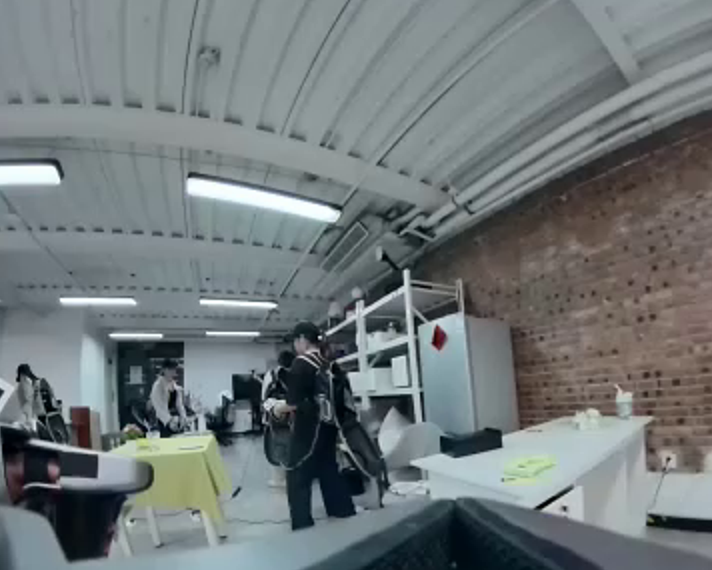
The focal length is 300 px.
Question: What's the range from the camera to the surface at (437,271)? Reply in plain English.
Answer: Estimated at 3.15 m.

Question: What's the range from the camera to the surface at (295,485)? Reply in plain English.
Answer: Estimated at 1.86 m.

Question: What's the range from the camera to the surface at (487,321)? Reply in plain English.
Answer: Estimated at 1.99 m.

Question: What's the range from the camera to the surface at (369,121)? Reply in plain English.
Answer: Estimated at 2.18 m.

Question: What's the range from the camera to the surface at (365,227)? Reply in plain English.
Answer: Estimated at 3.08 m.

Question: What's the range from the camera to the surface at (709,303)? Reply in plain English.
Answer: Estimated at 0.90 m.

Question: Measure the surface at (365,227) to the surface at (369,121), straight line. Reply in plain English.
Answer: 1.09 m or so.

